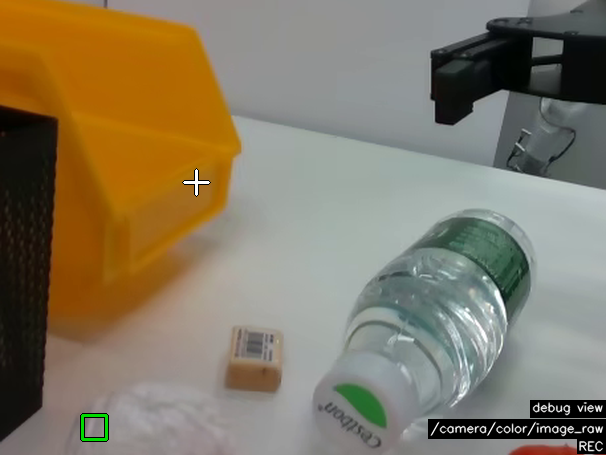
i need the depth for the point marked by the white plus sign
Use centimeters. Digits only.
41.2
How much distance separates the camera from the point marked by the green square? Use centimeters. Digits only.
29.8
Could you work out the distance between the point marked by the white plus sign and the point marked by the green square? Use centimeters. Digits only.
15.0
